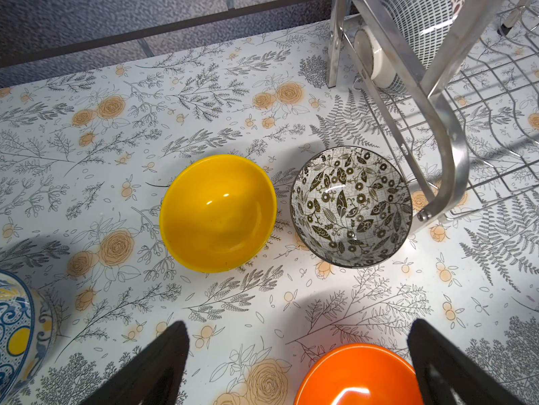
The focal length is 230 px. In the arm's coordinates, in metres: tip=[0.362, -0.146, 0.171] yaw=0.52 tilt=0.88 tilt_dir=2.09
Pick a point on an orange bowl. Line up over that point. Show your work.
Orange bowl: pixel (361, 374)
Where the gripper would land: (297, 315)
Offset right in the image ≈ 0.058 m
Offset up in the image ≈ -0.044 m
Image right, in the arm's axes = (cos(yaw), sin(yaw)) = (cos(0.52), sin(0.52)) = (0.868, 0.497)
Image up, in the arm's axes = (-sin(yaw), cos(yaw)) = (-0.497, 0.868)
Move = offset right * image right + offset up * image up = 0.058 * (0.868, 0.497) + (-0.044) * (-0.497, 0.868) = (0.072, -0.009) m
Target = tip + move = (0.362, -0.146) + (0.072, -0.009) = (0.434, -0.155) m
Length of the move = sqrt(0.072^2 + (-0.009)^2) = 0.073 m
Already lined up (within 0.02 m)? 0.073 >= 0.02, so no
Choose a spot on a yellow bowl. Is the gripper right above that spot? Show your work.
Yellow bowl: pixel (219, 203)
Where the gripper would land: (297, 315)
Offset right in the image ≈ -0.088 m
Offset up in the image ≈ 0.112 m
Image right, in the arm's axes = (cos(yaw), sin(yaw)) = (cos(0.52), sin(0.52)) = (0.868, 0.497)
Image up, in the arm's axes = (-sin(yaw), cos(yaw)) = (-0.497, 0.868)
Move = offset right * image right + offset up * image up = -0.088 * (0.868, 0.497) + 0.112 * (-0.497, 0.868) = (-0.132, 0.053) m
Target = tip + move = (0.362, -0.146) + (-0.132, 0.053) = (0.230, -0.093) m
Length of the move = sqrt((-0.132)^2 + 0.053^2) = 0.142 m
Lined up (within 0.02 m)? 0.142 >= 0.02, so no
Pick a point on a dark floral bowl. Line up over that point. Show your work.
Dark floral bowl: pixel (350, 194)
Where the gripper would land: (297, 315)
Offset right in the image ≈ 0.065 m
Offset up in the image ≈ 0.123 m
Image right, in the arm's axes = (cos(yaw), sin(yaw)) = (cos(0.52), sin(0.52)) = (0.868, 0.497)
Image up, in the arm's axes = (-sin(yaw), cos(yaw)) = (-0.497, 0.868)
Move = offset right * image right + offset up * image up = 0.065 * (0.868, 0.497) + 0.123 * (-0.497, 0.868) = (-0.005, 0.139) m
Target = tip + move = (0.362, -0.146) + (-0.005, 0.139) = (0.357, -0.007) m
Length of the move = sqrt((-0.005)^2 + 0.139^2) = 0.139 m
Already lined up (within 0.02 m)? 0.139 >= 0.02, so no
